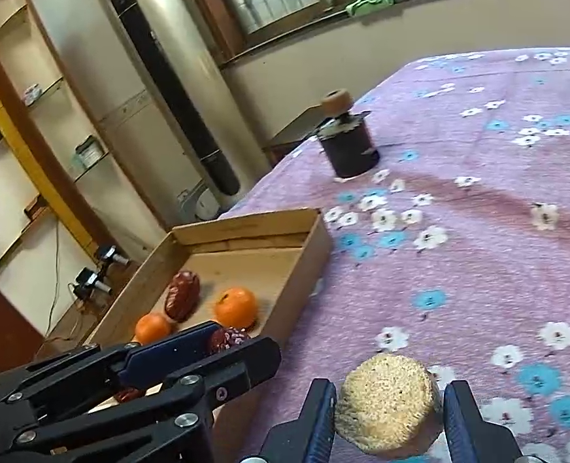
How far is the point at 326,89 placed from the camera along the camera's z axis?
1776 mm

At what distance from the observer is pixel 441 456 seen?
0.16 m

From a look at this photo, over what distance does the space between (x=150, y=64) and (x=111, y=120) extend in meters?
0.42

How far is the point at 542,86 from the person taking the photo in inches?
16.61

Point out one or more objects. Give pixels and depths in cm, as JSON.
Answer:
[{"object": "tall air conditioner", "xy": [167, 86], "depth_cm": 183.0}, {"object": "tray", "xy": [305, 261], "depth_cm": 30.8}]

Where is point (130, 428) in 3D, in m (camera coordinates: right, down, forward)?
(-0.050, 0.055, 0.105)

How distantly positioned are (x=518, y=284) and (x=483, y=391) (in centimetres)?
7.8

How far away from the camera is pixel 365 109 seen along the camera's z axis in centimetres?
60.1

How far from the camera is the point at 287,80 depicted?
1.90 meters

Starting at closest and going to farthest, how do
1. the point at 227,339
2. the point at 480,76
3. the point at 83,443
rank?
the point at 83,443 < the point at 227,339 < the point at 480,76

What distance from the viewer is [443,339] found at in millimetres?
219

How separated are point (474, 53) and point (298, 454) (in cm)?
73.7

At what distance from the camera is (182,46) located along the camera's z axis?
179.8 centimetres

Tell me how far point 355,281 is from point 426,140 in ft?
0.72

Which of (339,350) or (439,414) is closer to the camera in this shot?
(439,414)

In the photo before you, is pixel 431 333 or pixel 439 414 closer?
pixel 439 414

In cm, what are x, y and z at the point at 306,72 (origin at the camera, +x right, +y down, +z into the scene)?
(6.6, -74.7, 179.5)

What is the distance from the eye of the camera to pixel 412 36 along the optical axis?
1.32m
